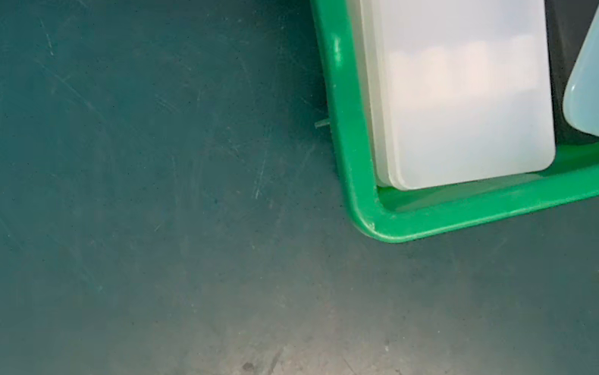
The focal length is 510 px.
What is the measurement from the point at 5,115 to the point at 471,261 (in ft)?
0.808

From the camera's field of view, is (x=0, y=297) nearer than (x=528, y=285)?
Yes

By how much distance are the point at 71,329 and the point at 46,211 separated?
0.188 feet

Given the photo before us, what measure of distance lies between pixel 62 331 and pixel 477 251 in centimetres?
21.8

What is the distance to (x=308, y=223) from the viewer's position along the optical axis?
0.864 feet

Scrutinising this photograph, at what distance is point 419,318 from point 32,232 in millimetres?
203

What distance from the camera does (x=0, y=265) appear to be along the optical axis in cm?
23.7

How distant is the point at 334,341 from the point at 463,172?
4.34 inches

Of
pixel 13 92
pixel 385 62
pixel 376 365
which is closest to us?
pixel 385 62

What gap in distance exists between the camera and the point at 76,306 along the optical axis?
246 millimetres

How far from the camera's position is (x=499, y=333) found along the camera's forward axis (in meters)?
0.290

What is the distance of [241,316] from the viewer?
26.2 cm

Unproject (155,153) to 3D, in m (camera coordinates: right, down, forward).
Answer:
(-0.072, -0.015, 0.245)

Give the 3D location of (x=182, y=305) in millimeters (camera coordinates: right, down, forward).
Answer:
(-61, 56, 256)

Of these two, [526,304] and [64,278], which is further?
[526,304]

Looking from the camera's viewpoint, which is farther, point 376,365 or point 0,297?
point 376,365

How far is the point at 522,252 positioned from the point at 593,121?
0.088m

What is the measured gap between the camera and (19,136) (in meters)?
0.232

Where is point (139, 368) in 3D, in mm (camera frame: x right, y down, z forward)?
(-83, 87, 256)

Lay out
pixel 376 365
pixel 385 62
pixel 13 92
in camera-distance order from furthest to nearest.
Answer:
pixel 376 365, pixel 13 92, pixel 385 62

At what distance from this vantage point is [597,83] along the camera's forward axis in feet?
0.705

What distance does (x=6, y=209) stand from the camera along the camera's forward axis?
23.5cm

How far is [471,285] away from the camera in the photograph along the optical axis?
28.4cm
